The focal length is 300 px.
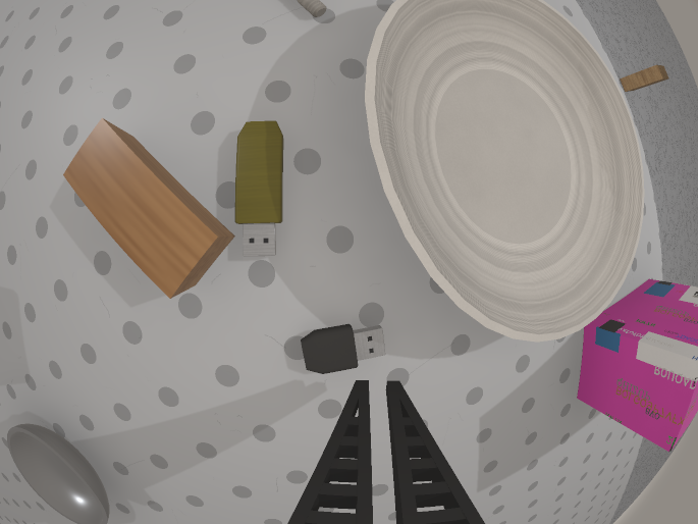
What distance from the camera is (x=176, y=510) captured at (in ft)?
0.377

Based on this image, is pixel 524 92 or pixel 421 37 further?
pixel 524 92

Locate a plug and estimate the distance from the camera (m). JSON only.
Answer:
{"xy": [259, 186], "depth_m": 0.102}

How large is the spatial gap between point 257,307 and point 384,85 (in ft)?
0.309

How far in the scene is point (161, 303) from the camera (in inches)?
4.20

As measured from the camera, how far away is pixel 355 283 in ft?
0.392

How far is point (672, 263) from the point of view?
1.097 metres

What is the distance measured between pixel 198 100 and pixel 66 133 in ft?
0.245

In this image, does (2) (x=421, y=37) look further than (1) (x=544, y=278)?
No

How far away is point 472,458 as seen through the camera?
142mm

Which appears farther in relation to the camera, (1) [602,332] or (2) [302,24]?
(1) [602,332]

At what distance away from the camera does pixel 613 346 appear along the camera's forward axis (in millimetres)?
122

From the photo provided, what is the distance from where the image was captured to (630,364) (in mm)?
109

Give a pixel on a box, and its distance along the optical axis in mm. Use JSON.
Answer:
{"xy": [644, 357], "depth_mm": 99}

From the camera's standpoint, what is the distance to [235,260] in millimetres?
111

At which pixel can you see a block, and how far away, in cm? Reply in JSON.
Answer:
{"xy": [146, 209], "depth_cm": 7.9}

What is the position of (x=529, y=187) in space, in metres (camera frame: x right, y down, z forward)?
(0.088, -0.036, 0.126)

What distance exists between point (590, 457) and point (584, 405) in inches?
3.64

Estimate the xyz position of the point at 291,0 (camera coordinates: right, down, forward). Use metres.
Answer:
(-0.027, -0.123, 0.102)

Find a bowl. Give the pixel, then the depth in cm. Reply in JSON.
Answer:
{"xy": [505, 155], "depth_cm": 12.2}

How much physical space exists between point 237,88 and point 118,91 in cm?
6.1
